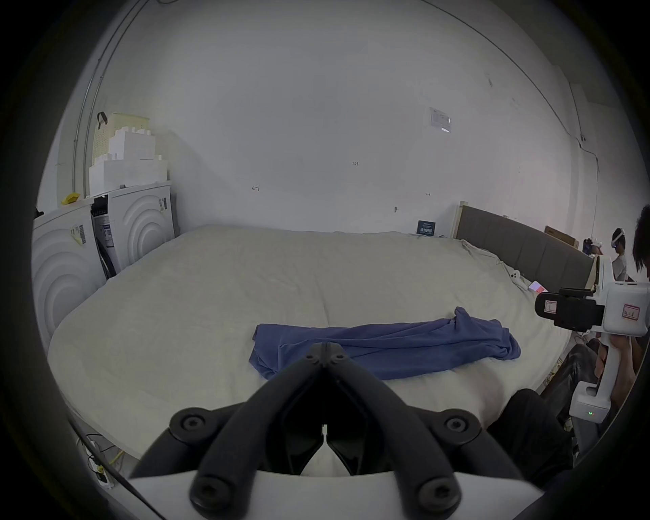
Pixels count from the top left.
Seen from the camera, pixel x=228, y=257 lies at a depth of 28 in.
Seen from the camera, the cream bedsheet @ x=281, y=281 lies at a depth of 23 in.
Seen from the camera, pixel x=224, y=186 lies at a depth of 44 in.
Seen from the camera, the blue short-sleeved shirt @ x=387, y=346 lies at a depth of 14 in.
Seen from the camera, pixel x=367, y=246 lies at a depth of 38 in.
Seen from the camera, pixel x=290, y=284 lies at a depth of 23 in.
